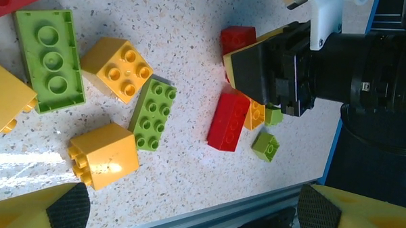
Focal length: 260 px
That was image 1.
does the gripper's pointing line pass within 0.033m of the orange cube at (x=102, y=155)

No.

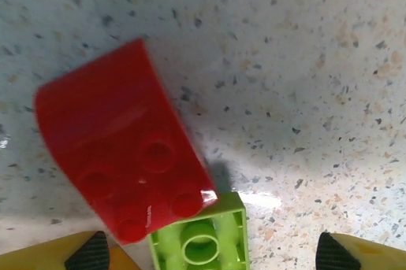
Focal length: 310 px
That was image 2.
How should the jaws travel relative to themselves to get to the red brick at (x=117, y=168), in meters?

Left by 0.024m, up by 0.030m and back by 0.002m.

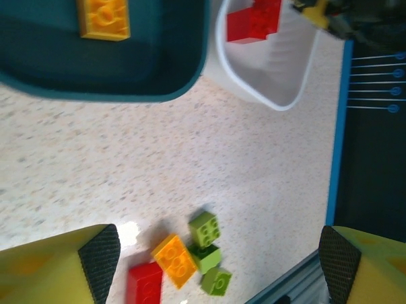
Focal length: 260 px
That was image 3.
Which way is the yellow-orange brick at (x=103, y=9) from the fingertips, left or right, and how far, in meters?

Left by 0.091m.

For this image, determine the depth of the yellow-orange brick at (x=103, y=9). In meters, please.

0.201m.

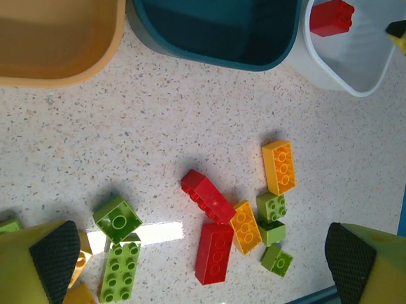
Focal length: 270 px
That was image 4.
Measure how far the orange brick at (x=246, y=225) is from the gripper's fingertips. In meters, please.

0.255m.

